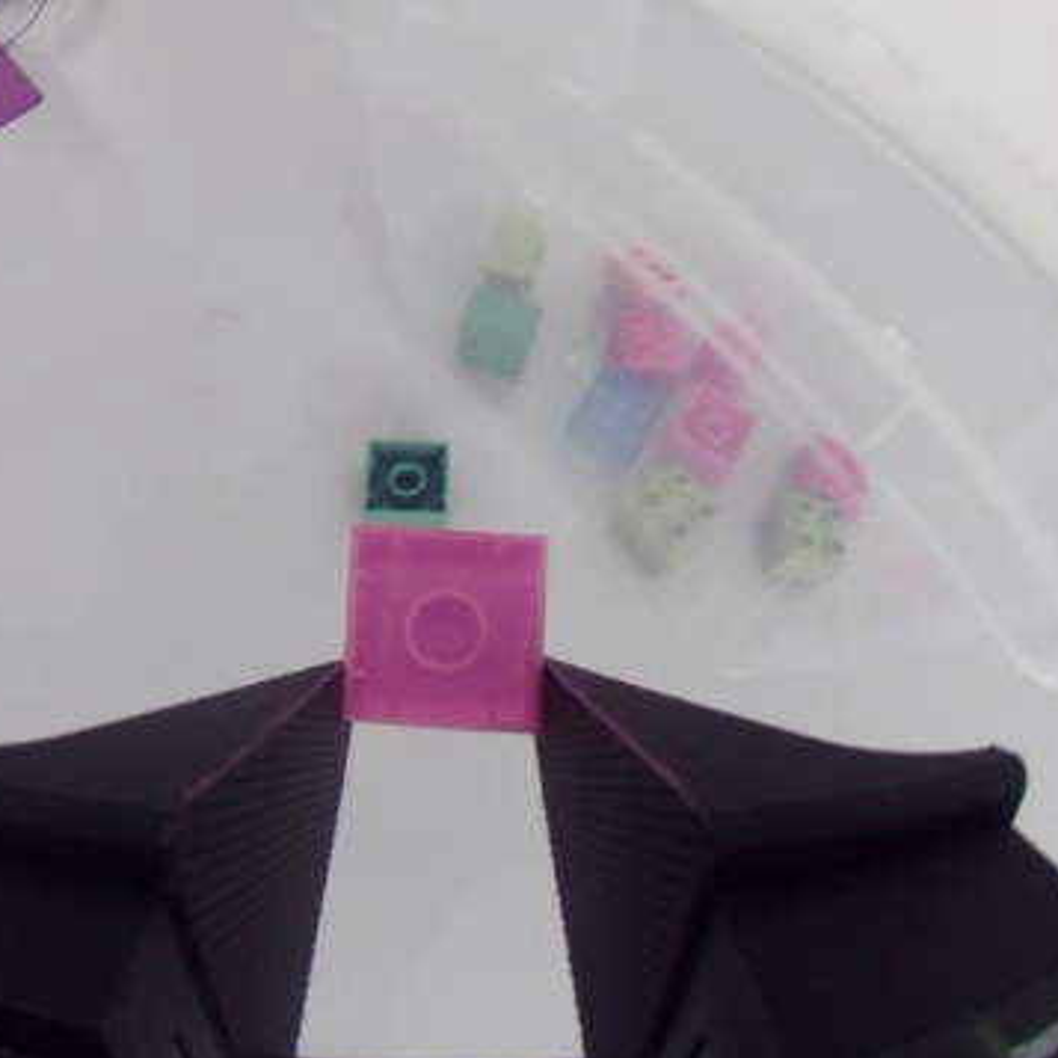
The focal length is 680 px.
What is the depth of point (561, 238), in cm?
15.3
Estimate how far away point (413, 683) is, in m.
0.093
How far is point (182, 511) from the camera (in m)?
0.266
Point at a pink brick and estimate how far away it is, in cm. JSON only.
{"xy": [448, 582], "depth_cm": 9.3}
